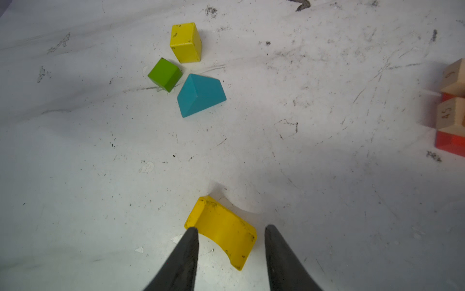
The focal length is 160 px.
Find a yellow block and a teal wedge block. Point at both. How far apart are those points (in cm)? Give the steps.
Yellow block: pixel (217, 223), depth: about 14.8 cm
Teal wedge block: pixel (201, 94), depth: about 17.7 cm
Offset in the image plane: about 11.8 cm
Depth offset = 17.7 - 14.8 = 2.9 cm
Straight-line distance = sqrt(offset in the image plane^2 + depth offset^2) = sqrt(11.8^2 + 2.9^2) = 12.2 cm
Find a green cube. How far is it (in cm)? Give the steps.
Location: (165, 74)
Opposite edges: (157, 85), (173, 64)
Apparent size = sqrt((173 - 157)^2 + (85 - 64)^2) = 26 px
True size: about 3.2 cm
Depth = focal length * true size / apparent size = 160 * 3.2 / 26 = 19.7 cm
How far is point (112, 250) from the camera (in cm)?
17.5
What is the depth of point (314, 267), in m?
0.147
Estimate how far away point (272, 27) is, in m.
0.215
